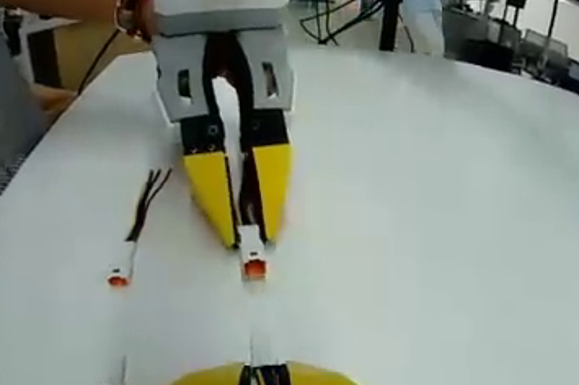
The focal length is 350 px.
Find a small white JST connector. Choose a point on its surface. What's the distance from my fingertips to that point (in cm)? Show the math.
Where the fingertips would meet: pixel (286, 353), depth ≈ 12.8 cm
Small white JST connector: pixel (251, 250), depth ≈ 16.3 cm
Forward = object depth − fingertip depth = 16.3 − 12.8 = 3.5 cm
Right of the fingertips ≈ -1.4 cm
Down from the fingertips ≈ -3.7 cm
Distance = √(forward² + right² + down²) = √(3.5² + (-1.4)² + (-3.7)²) = 5.3 cm
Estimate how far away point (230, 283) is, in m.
0.16
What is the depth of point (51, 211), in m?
0.20
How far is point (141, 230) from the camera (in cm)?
18.5
